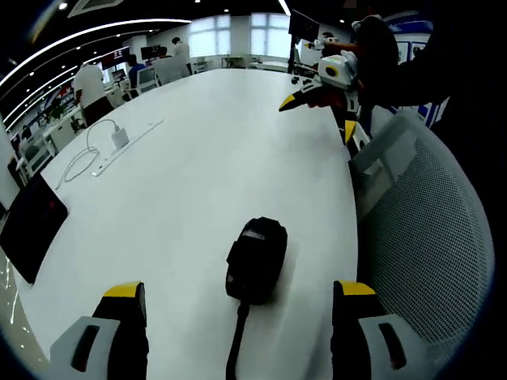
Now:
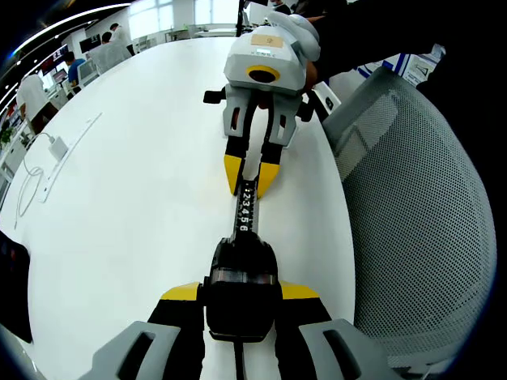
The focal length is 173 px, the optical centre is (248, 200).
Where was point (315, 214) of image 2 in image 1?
[329, 225]
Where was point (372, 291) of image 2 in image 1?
hidden
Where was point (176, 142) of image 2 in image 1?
[228, 153]
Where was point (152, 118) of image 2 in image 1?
[209, 131]
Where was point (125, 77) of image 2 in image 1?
[185, 90]
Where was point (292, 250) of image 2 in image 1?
[304, 248]
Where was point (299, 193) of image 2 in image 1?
[318, 207]
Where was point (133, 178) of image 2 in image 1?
[187, 171]
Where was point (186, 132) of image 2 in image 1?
[236, 147]
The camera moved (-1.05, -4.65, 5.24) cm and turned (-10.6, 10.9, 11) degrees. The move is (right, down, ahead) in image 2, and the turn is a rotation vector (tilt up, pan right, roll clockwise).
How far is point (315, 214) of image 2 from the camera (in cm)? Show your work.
Match in image 1: (329, 225)
Lens distortion: too large to triangulate
Estimated depth: about 21.3 cm
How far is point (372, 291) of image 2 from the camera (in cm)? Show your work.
Match in image 1: hidden, so can't triangulate
Estimated depth: about 16.1 cm
